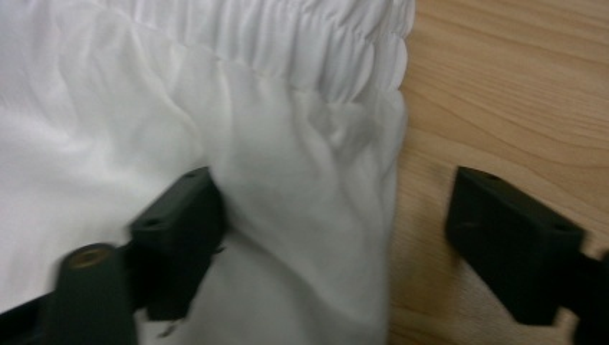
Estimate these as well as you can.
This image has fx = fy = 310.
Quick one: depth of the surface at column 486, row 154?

113mm

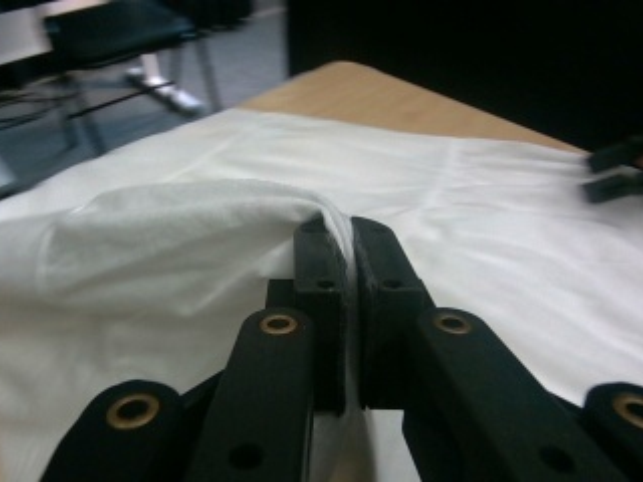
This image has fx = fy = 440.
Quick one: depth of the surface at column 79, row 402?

271mm

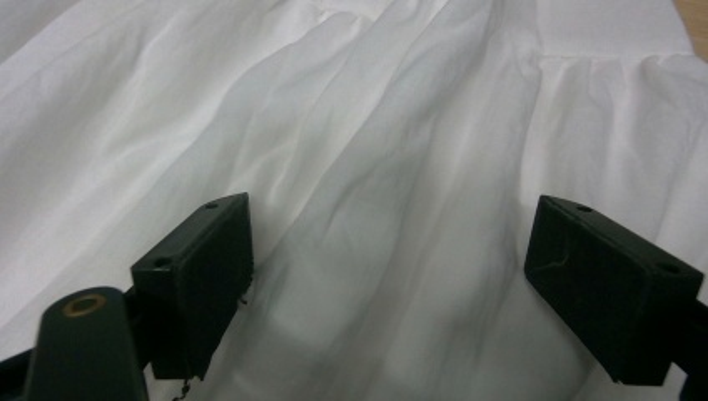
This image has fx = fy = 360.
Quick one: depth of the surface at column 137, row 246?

111mm

